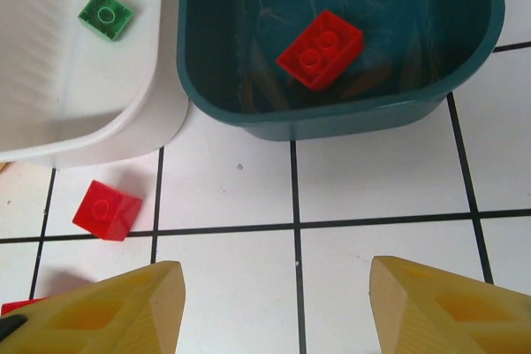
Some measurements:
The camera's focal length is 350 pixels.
Operator: If the red lego @ (x=329, y=43) started tipping sideways toward the green brick @ (x=105, y=16), which side of the red lego @ (x=329, y=43), left or right as the camera sees it, would need a brace? Format: JSON
Robot: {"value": "left"}
Operator: Which side of the frame should the arm head for if it wants to touch the green brick @ (x=105, y=16): right or left? Format: JSON
Robot: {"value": "left"}
